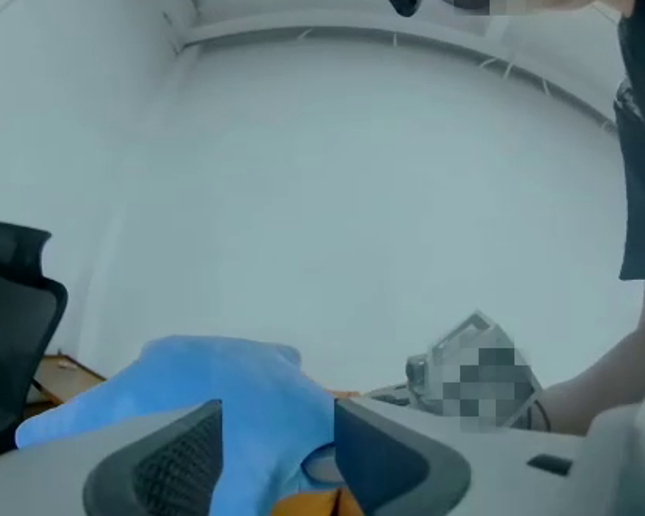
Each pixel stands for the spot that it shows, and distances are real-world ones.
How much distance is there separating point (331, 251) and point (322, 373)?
0.413 metres

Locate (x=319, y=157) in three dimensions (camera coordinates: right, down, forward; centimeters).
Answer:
(-0.4, -41.1, 94.9)

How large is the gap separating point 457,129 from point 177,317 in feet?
4.797

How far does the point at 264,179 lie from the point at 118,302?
31.97 inches

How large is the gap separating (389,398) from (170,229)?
97.8 centimetres

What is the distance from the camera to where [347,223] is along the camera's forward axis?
2.828 feet

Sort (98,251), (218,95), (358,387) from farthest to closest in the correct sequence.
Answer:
1. (218,95)
2. (98,251)
3. (358,387)

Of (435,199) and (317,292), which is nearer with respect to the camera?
(317,292)

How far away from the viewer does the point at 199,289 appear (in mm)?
777

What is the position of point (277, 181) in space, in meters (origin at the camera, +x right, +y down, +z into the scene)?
(-0.172, -0.309, 0.914)

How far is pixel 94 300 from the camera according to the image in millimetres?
720

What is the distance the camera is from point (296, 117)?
102.1cm

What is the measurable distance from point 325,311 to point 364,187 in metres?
0.492

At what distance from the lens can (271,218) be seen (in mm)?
865

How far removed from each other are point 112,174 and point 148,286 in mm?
646

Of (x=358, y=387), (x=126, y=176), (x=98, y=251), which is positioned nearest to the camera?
(x=358, y=387)

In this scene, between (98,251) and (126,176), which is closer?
(98,251)

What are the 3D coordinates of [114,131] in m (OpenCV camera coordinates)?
(-0.989, -0.681, 0.833)

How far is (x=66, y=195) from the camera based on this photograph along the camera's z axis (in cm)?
62.7

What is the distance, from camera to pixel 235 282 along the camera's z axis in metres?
0.789

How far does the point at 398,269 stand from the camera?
31.92 inches

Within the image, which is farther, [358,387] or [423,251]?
[423,251]

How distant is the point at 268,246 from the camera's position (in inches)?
32.72
